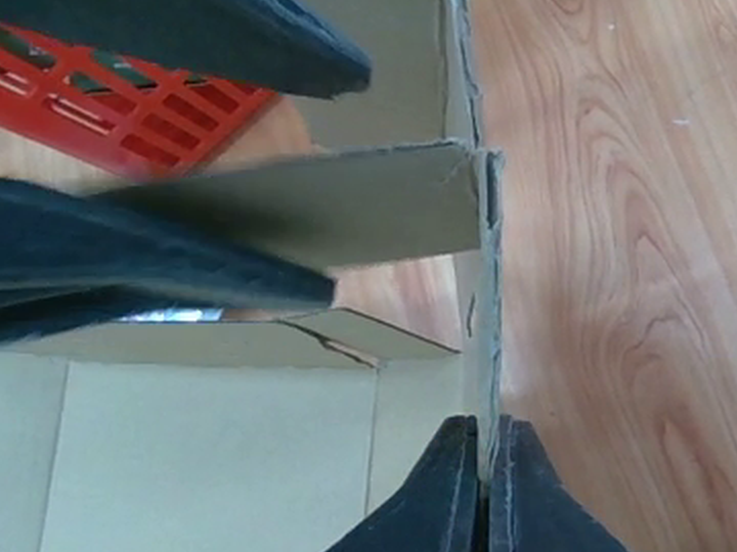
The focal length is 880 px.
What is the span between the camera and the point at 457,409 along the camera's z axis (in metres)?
0.391

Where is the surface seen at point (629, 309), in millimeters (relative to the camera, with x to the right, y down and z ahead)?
(116, 15, 377)

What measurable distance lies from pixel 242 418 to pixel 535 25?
0.243m

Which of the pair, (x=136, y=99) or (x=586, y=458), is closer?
(x=586, y=458)

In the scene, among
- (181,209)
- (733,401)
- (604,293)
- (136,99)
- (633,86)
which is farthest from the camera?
(136,99)

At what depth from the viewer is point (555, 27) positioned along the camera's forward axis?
1.444 feet

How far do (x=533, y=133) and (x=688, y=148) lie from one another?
0.249 ft

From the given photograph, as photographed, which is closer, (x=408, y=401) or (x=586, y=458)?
(x=586, y=458)

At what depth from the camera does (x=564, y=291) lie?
0.394 meters

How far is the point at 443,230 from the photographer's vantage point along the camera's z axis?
142 mm

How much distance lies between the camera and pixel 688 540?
335 millimetres

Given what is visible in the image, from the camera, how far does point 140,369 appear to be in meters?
0.461

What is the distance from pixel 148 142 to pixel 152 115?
1.4 cm

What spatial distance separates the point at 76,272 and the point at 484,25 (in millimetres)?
378

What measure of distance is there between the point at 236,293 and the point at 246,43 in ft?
0.132

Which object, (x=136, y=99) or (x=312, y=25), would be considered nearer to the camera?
(x=312, y=25)

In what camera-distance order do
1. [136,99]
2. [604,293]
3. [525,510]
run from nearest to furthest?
[525,510] → [604,293] → [136,99]

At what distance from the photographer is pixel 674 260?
1.232 feet

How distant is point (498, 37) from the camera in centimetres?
45.3

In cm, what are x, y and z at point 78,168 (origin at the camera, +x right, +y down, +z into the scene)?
(-16.8, -6.2, 55.0)

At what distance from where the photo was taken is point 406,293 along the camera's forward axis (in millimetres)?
429

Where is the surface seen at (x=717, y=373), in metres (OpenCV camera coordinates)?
(0.147, 0.040, 0.352)

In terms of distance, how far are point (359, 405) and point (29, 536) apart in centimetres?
18.6
